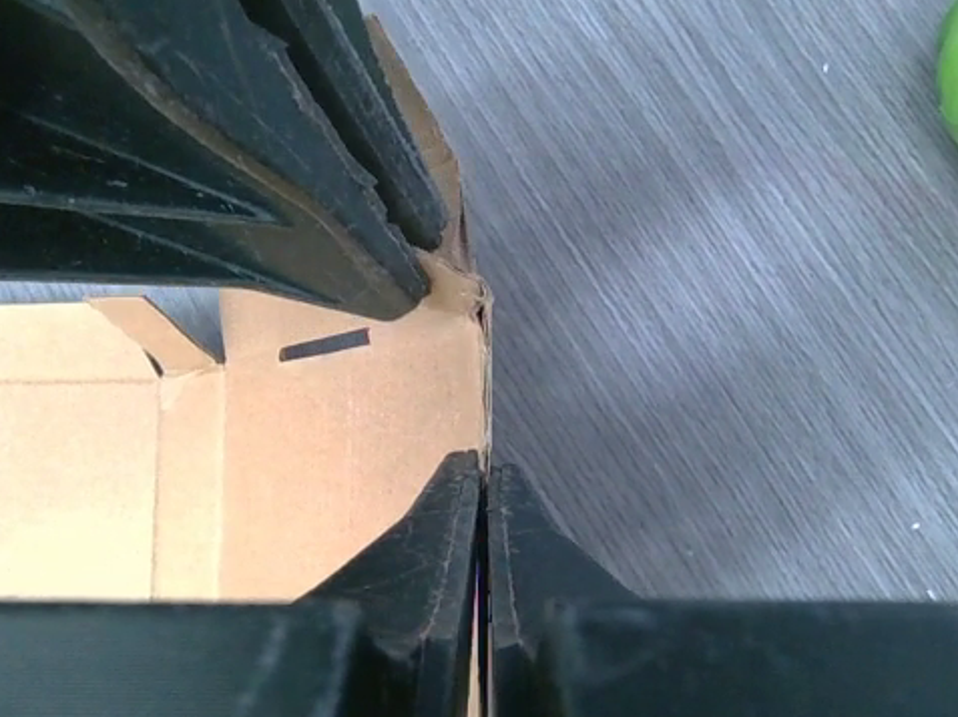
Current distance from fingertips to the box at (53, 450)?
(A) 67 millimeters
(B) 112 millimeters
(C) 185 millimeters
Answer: (C) 185 millimeters
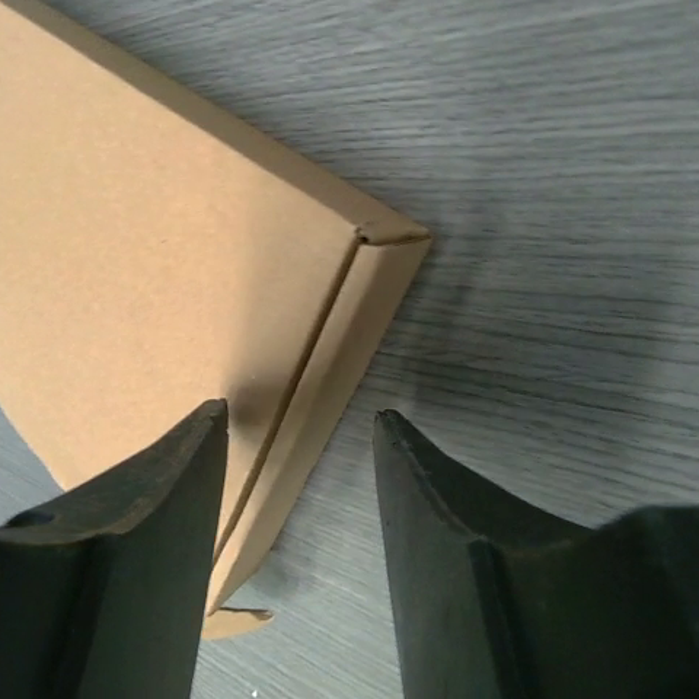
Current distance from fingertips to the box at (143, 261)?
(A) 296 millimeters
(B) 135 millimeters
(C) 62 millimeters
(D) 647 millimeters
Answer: (C) 62 millimeters
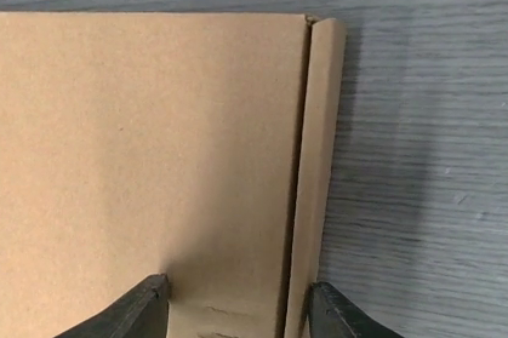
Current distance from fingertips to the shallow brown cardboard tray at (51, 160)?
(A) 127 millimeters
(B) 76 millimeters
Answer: (B) 76 millimeters
